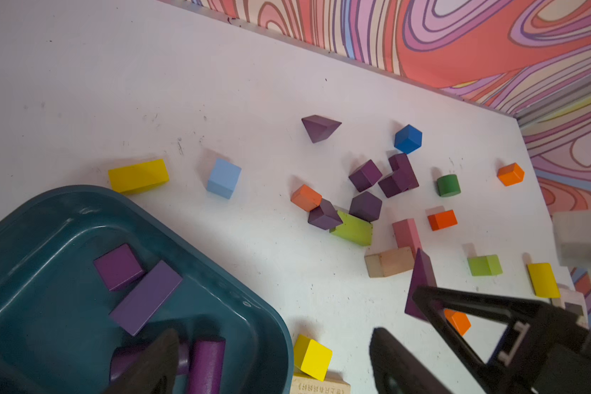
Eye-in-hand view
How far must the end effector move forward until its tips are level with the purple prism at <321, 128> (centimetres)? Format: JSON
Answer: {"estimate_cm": 28.5}
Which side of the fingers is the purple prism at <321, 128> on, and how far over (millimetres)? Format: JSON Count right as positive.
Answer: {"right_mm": 66}
